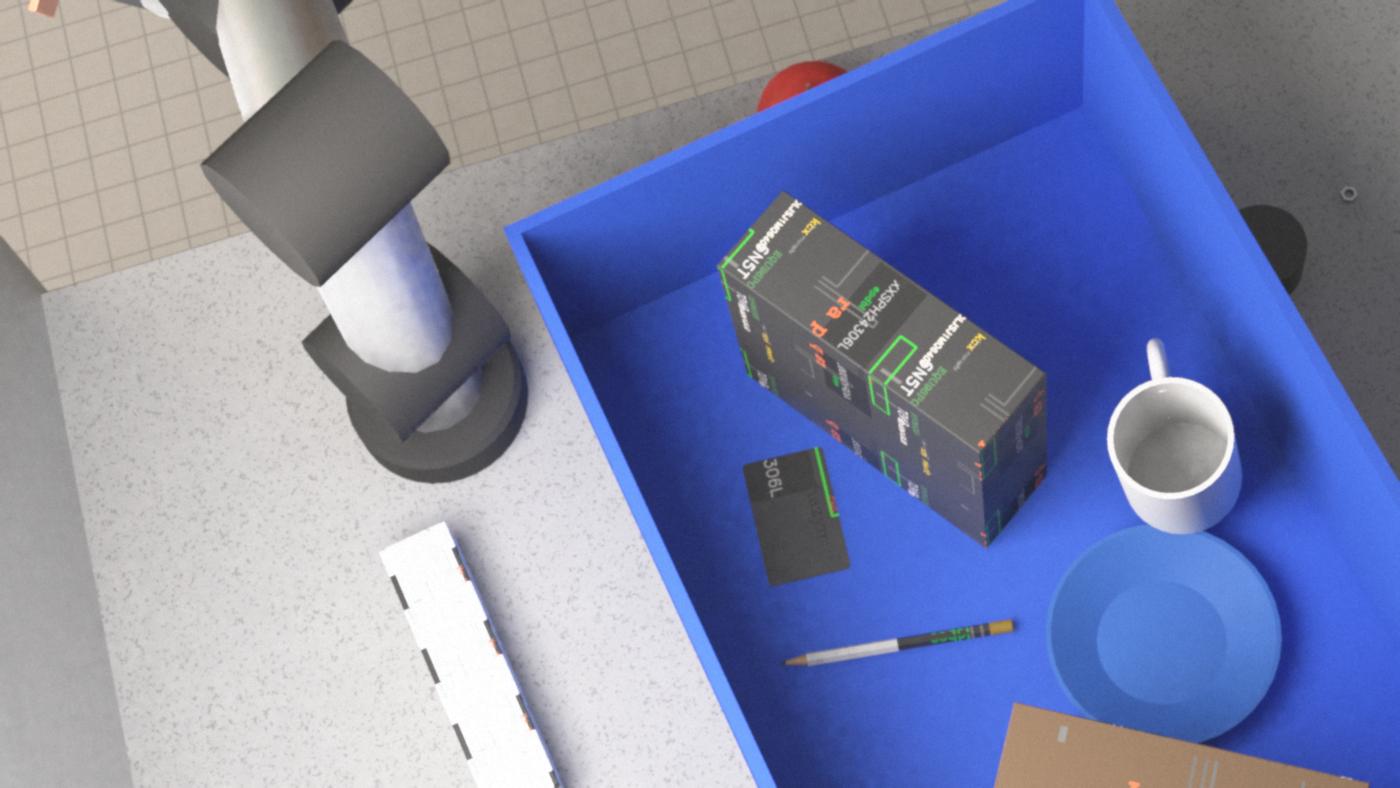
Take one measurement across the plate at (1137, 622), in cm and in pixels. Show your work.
True size ≈ 14.2 cm
Edge pixels: (1050, 603), (1279, 655)
Apparent size = √((1279 − 1050)² + (655 − 603)²) = 235 px
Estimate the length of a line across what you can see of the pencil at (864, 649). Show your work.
True size ≈ 14.8 cm
Edge pixels: (779, 664), (1012, 625)
Apparent size = √((1012 − 779)² + (664 − 625)²) = 236 px
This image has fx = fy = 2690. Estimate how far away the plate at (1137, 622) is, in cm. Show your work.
Depth = focal length × true size / apparent size = 2690 × 14.2 / 235 = 162.5 cm
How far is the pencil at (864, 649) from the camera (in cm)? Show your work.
Depth = focal length × true size / apparent size = 2690 × 14.8 / 236 = 168.7 cm
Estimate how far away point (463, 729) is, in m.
1.670
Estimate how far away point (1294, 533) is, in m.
1.688
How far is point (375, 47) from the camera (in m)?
2.806
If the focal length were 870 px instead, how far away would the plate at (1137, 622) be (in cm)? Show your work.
Depth = focal length × true size / apparent size = 870 × 14.2 / 235 = 52.6 cm
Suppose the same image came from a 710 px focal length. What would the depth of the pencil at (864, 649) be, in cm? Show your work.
Depth = focal length × true size / apparent size = 710 × 14.8 / 236 = 44.5 cm
